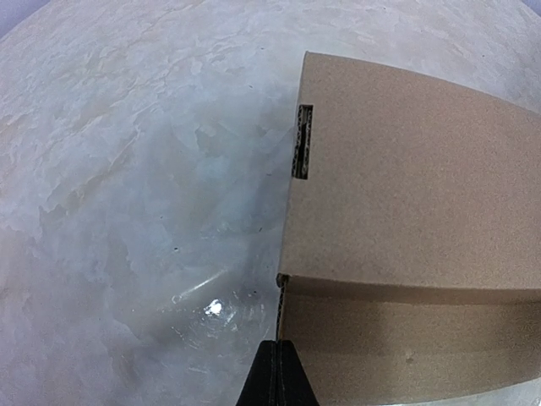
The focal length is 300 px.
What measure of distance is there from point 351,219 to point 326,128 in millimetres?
33

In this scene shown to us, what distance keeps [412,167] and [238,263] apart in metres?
0.086

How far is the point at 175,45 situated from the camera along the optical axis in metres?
0.193

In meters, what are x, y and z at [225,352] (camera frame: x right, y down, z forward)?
(-0.021, 0.066, 0.121)

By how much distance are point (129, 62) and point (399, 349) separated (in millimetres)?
246

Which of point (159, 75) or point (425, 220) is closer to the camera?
point (425, 220)

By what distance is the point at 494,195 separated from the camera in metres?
0.090

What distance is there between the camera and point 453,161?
9.5cm

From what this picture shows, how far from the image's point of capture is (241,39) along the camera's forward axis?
194 mm

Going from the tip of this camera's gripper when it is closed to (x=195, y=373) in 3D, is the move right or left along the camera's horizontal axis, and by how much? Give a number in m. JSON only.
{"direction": "left", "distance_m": 0.035}

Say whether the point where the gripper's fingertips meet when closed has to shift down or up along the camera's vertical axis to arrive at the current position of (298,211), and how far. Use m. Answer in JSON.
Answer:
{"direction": "up", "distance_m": 0.048}

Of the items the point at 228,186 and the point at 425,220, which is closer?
the point at 425,220

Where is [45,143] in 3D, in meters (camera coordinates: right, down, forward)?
(-0.157, -0.042, 0.163)

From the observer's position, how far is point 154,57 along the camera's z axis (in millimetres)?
189

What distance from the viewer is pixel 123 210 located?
0.146 meters

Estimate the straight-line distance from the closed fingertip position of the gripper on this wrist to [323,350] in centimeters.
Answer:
3.1

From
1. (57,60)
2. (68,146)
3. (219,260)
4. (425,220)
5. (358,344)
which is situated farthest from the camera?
(57,60)

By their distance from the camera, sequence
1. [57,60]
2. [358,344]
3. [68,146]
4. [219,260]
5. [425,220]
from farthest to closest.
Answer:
[57,60]
[68,146]
[219,260]
[358,344]
[425,220]

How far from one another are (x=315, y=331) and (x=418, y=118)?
0.095 meters

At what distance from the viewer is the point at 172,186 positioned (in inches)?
5.93

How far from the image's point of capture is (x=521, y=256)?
8.2cm

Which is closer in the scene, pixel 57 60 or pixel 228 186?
pixel 228 186

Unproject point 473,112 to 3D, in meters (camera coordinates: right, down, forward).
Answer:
(0.087, -0.039, 0.104)

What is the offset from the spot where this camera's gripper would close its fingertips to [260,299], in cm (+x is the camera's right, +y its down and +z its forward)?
(-0.6, -0.8, 3.6)

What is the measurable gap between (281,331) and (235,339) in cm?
2.3

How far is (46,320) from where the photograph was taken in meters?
0.122

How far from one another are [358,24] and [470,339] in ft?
0.760
